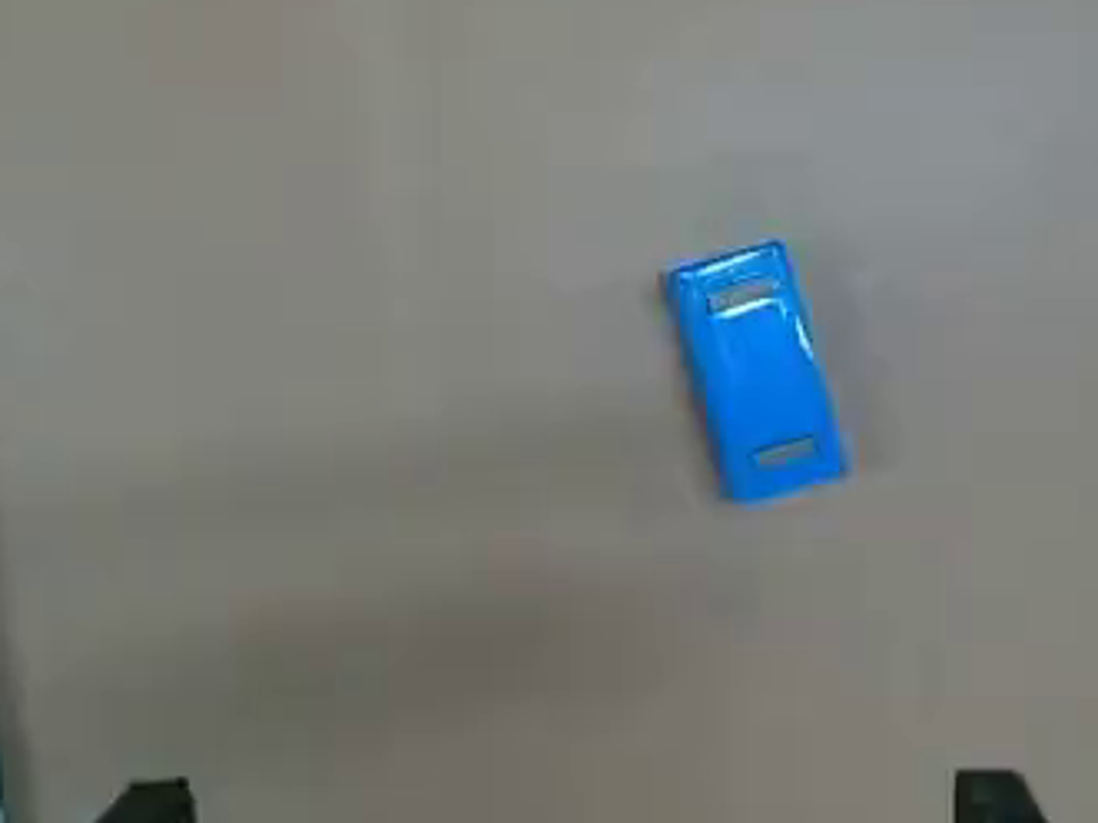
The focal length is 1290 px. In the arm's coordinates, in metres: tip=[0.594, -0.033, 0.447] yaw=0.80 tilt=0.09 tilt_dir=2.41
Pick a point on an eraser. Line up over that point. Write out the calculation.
Eraser: pixel (757, 373)
Going straight down, the gripper lands at: (646, 423)
Error right in the picture ≈ 0.048 m
Error up in the picture ≈ 0.025 m
Picture right, in the arm's axes = (cos(yaw), sin(yaw)) = (cos(0.80), sin(0.80)) = (0.697, 0.717)
Picture up, in the arm's axes = (-sin(yaw), cos(yaw)) = (-0.717, 0.697)
Move = error right × picture right + error up × picture up = 0.048 × (0.697, 0.717) + 0.025 × (-0.717, 0.697) = (0.016, 0.052) m
Goal = tip + move = (0.594, -0.033) + (0.016, 0.052) = (0.610, 0.019) m
Length of the move = √(0.016² + 0.052²) = 0.054 m
Lined up before the move (within 0.02 m)? 0.054 ≥ 0.02, so no
